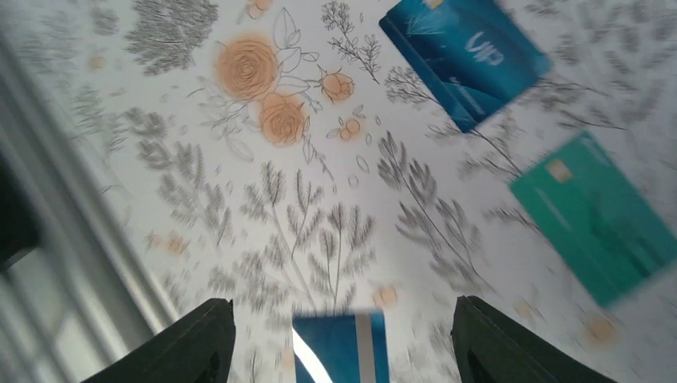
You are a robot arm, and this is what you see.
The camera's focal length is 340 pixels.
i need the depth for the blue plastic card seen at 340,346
0.196 m
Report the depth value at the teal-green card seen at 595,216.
0.185 m
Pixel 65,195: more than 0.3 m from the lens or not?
nope
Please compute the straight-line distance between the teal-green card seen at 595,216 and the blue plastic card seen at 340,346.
0.159 m
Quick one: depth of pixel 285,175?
0.204 m
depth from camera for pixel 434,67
0.197 m
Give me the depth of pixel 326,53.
0.205 m
